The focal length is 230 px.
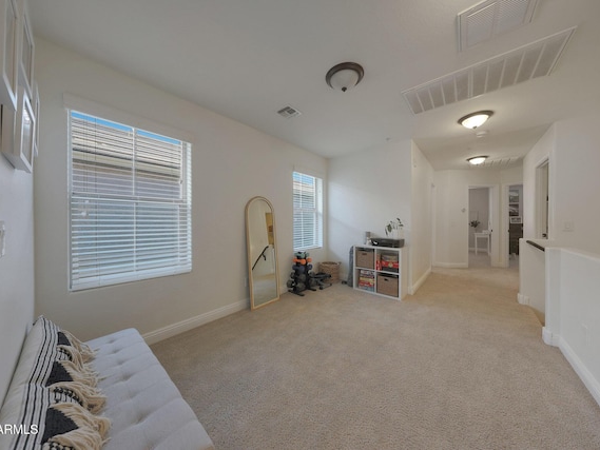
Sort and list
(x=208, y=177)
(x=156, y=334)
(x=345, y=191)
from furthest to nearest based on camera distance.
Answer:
(x=345, y=191), (x=208, y=177), (x=156, y=334)

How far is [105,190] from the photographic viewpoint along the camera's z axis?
6.54ft

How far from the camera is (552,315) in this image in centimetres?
222

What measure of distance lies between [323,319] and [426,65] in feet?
9.04

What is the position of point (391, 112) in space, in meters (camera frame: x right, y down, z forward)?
(1.09, -1.35, 2.72)

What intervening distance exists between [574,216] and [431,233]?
290cm

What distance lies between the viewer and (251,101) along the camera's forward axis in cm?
250

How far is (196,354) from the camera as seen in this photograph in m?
2.06

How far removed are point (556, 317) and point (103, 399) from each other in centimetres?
357

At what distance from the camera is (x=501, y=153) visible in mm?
4234

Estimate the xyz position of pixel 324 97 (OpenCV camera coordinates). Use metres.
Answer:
(0.25, -1.35, 2.40)

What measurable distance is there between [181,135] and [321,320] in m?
2.64

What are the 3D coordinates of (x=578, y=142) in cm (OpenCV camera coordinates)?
(333, -99, 273)

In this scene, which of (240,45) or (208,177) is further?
(208,177)

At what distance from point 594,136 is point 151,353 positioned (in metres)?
4.88

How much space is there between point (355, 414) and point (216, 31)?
2757 mm

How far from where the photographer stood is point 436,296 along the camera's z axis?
141 inches

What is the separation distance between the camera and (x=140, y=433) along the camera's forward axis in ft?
2.97

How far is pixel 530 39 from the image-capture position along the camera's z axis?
1622 mm

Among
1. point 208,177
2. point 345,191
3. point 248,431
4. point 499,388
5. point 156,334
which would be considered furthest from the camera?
point 345,191

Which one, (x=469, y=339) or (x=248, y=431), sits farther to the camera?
(x=469, y=339)

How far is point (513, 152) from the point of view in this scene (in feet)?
13.6
